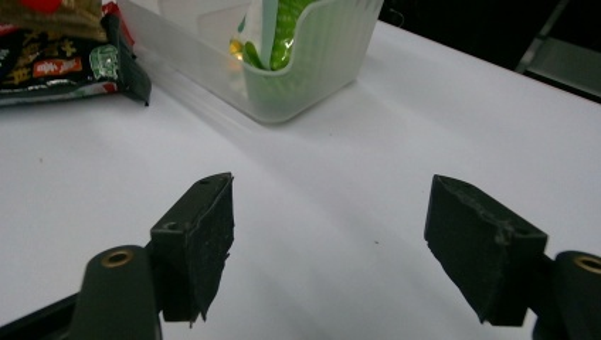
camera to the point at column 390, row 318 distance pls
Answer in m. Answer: 0.149 m
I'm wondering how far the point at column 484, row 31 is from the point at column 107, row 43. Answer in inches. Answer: 54.8 in
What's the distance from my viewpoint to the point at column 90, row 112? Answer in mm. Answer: 244 mm
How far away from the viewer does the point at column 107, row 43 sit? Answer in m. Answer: 0.250 m
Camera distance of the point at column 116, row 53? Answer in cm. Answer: 24.5 cm
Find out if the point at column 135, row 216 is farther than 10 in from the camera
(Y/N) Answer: N
